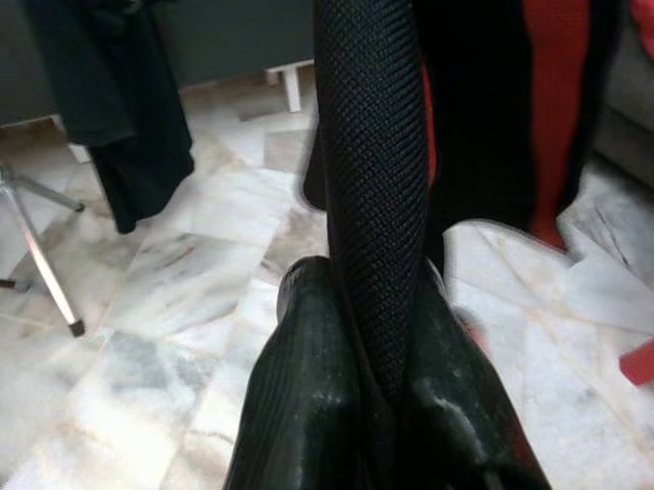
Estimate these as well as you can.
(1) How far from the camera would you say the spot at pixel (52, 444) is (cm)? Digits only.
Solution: 76
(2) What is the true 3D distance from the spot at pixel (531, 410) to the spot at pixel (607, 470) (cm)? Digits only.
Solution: 14
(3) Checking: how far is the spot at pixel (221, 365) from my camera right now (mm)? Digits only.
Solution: 839
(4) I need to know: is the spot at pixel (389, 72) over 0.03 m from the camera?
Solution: yes
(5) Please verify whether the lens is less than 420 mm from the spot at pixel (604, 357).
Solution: no
